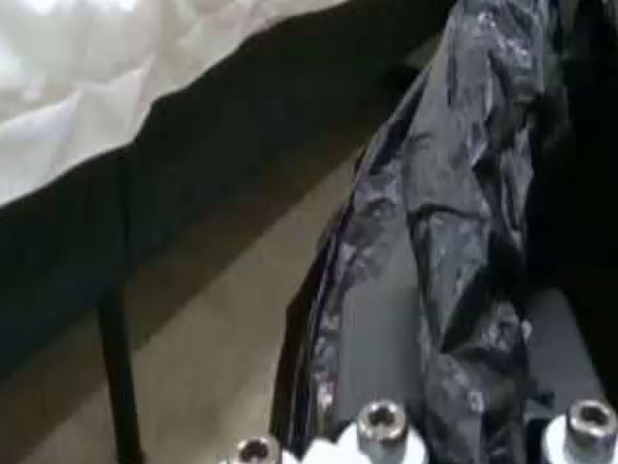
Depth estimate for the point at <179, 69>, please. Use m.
About 0.527m.
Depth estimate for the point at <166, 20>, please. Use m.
About 0.482m.
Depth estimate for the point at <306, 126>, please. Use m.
About 0.844m.
